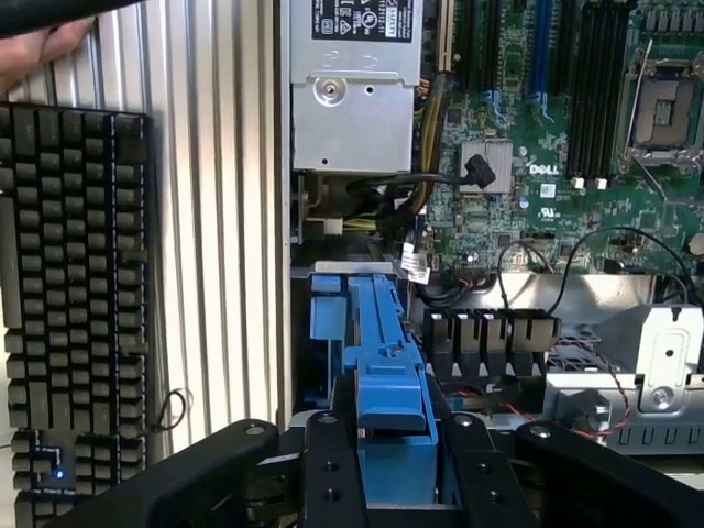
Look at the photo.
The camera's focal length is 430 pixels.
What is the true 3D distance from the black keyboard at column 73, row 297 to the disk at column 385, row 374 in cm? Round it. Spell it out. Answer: thirty-five centimetres
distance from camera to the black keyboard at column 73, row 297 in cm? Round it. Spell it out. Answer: thirty-seven centimetres
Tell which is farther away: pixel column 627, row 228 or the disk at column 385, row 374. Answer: pixel column 627, row 228
